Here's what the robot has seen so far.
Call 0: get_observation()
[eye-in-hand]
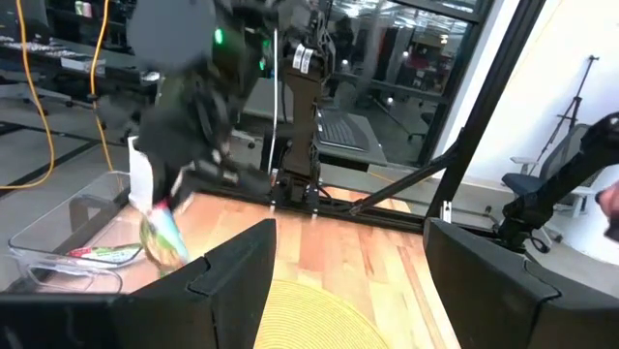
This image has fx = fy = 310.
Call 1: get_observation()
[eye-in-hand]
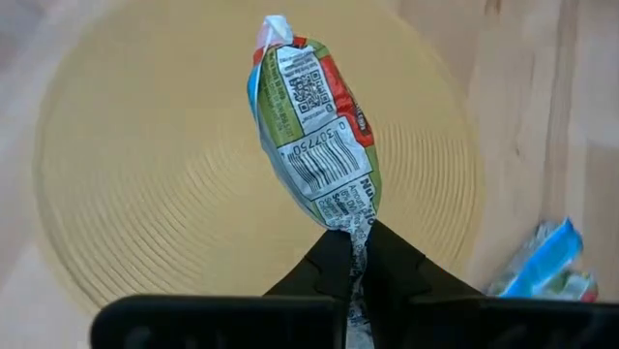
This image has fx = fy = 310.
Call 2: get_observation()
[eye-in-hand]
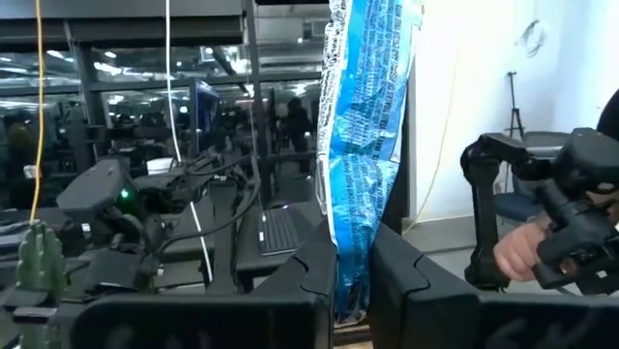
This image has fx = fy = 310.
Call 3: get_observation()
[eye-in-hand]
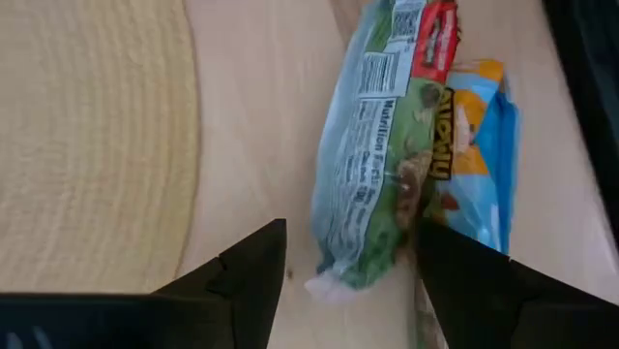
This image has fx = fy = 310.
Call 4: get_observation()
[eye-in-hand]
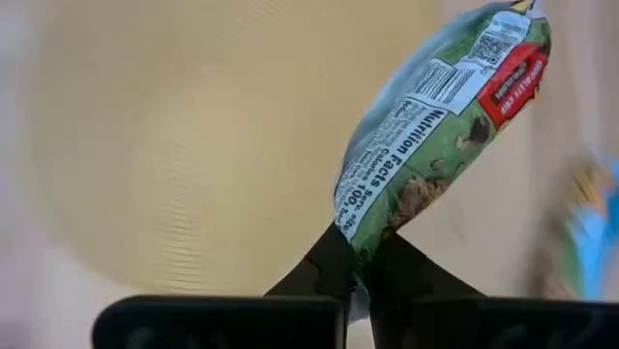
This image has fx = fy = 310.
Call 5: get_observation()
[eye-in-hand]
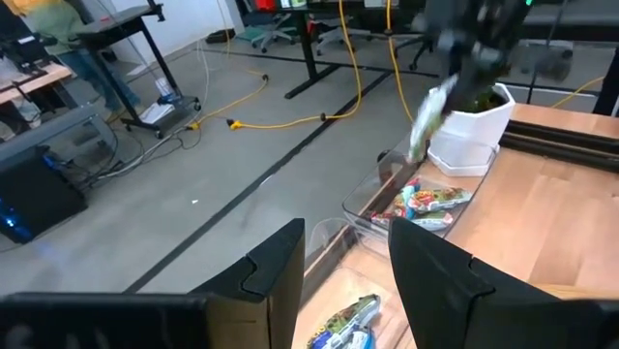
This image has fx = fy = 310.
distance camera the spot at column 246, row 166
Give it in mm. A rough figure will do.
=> 2428 mm.
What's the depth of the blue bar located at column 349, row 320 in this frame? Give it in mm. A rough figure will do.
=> 424 mm.
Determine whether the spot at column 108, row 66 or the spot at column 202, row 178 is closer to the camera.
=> The spot at column 202, row 178.
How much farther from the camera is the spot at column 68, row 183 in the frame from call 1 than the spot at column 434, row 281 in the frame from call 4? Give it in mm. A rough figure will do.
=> 173 mm.
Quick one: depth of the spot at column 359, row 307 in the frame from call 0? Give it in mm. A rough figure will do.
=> 570 mm.
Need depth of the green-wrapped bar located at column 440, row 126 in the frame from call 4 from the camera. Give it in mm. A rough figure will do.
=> 85 mm.
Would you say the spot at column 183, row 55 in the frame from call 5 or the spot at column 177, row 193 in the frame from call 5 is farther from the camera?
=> The spot at column 183, row 55 in the frame from call 5.
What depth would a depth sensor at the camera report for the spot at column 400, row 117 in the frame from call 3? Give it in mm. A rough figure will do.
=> 108 mm.
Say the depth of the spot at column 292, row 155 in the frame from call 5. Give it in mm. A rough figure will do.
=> 2429 mm.
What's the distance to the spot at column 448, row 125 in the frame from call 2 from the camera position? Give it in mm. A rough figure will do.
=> 3195 mm.
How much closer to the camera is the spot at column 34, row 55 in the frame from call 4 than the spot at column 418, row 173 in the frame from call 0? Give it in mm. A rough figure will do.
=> 490 mm.
